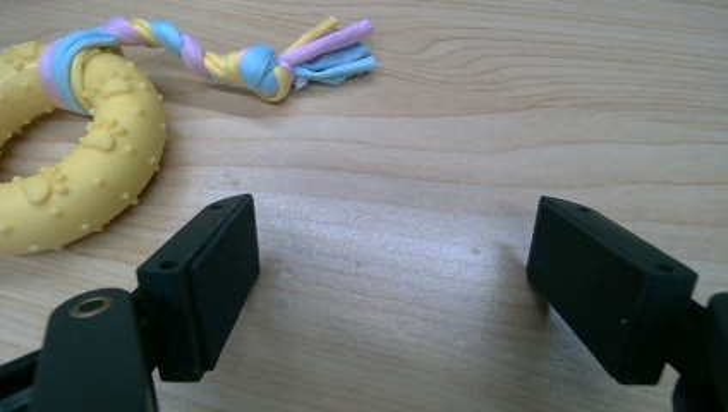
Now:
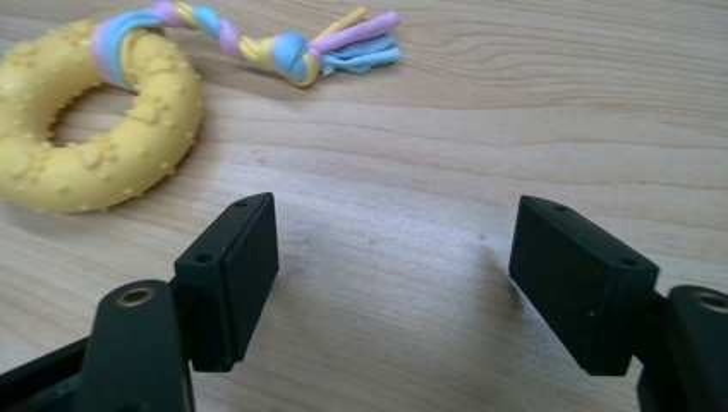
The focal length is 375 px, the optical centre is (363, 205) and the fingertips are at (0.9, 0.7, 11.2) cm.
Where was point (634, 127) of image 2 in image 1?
[620, 126]
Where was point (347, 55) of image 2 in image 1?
[320, 67]
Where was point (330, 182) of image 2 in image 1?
[309, 202]
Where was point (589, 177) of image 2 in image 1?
[581, 180]
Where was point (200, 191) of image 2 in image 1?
[167, 221]
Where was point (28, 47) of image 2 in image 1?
out of view
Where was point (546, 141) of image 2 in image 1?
[534, 145]
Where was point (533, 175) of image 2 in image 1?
[523, 182]
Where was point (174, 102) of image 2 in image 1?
[133, 125]
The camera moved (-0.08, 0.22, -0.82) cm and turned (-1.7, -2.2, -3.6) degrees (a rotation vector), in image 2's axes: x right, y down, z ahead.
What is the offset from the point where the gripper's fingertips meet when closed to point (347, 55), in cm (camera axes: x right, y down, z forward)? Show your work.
Same point in image 1: (320, 67)
Lens distortion: small
Corrected for the turn = (320, 67) rotated by (1.7, 2.2, 3.6) degrees = (343, 53)
Disparity in x = 343 - 347 = -4 px, too small to triangulate
Estimated depth ~ 13.7 cm
Right of the camera = (x - centre x) * depth / focal length = (347 - 363) * 13.7 / 375 = -0.6 cm
Down from the camera = (y - centre y) * depth / focal length = (55 - 205) * 13.7 / 375 = -5.5 cm
Offset = (right, down, depth) - fingertips = (-0.6, -5.5, 13.7) - (0.9, 0.7, 11.2) = (-1.5, -6.2, 2.5) cm
Between the fingers? no
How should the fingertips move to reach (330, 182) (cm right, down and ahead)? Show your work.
Same point in image 1: (309, 202)
Lens distortion: small
Corrected for the turn = (309, 202) rotated by (1.7, 2.2, 3.6) degrees = (324, 188)
Disparity in x = 324 - 330 = -6 px, too small to triangulate
Estimated depth ~ 12.1 cm
Right of the camera = (x - centre x) * depth / focal length = (330 - 363) * 12.1 / 375 = -1.1 cm
Down from the camera = (y - centre y) * depth / focal length = (182 - 205) * 12.1 / 375 = -0.7 cm
Offset = (right, down, depth) - fingertips = (-1.1, -0.7, 12.1) - (0.9, 0.7, 11.2) = (-2.0, -1.4, 0.9) cm
Between the fingers? maybe
